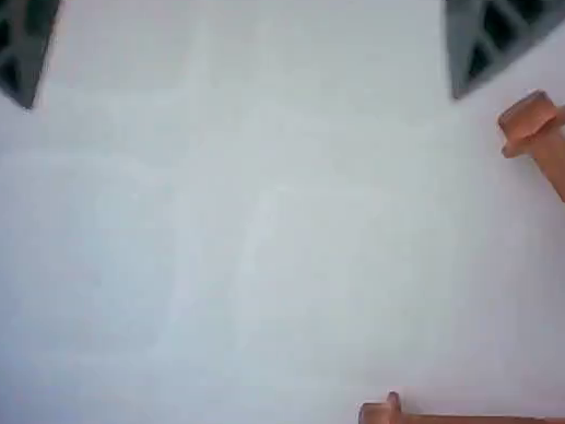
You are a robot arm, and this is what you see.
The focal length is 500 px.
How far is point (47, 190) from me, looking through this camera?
About 269 millimeters
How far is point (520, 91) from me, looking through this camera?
About 275 millimeters
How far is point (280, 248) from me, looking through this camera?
About 273 millimeters
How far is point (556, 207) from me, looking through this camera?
About 276 millimeters
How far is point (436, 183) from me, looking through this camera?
About 275 millimeters
